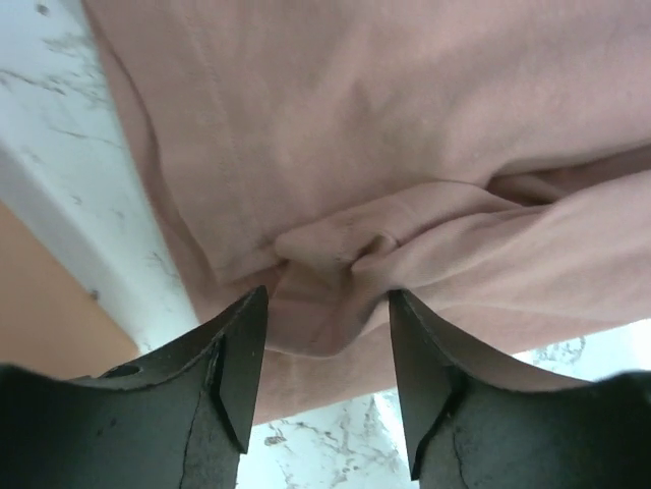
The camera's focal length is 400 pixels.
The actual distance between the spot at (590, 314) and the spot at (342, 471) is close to 0.147 m.
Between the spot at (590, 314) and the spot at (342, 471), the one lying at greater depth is the spot at (342, 471).
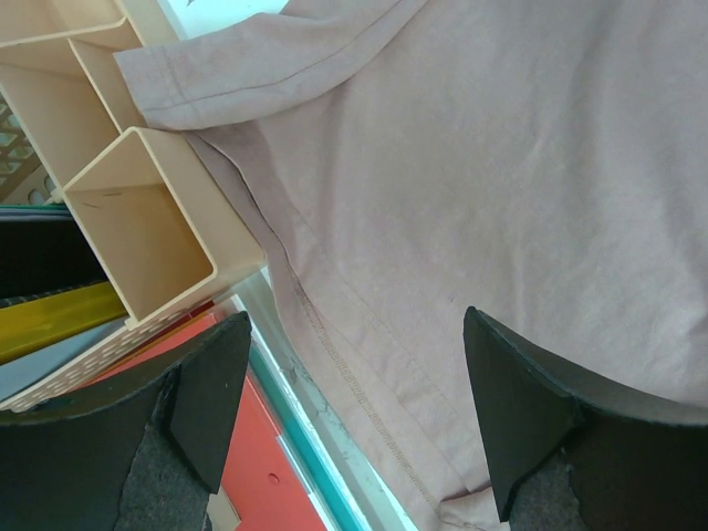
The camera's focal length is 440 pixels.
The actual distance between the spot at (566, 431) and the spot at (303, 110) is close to 0.247 m.
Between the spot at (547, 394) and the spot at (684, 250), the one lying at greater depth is the spot at (684, 250).
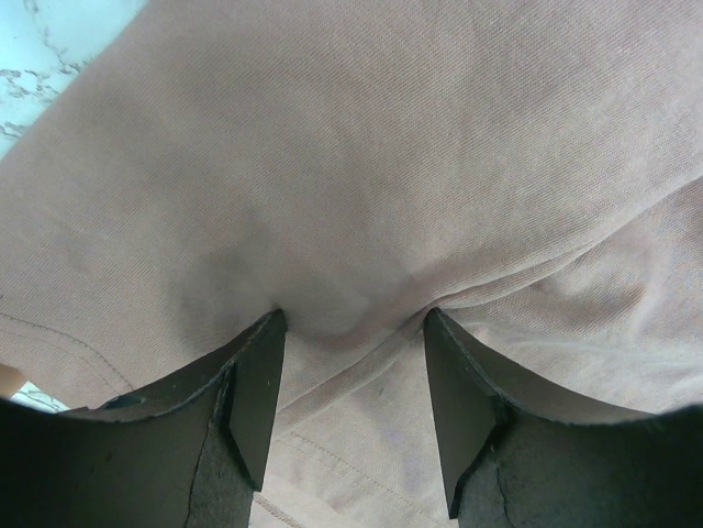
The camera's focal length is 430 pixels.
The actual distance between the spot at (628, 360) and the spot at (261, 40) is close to 0.157 m.
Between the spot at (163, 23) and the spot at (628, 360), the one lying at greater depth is the spot at (628, 360).
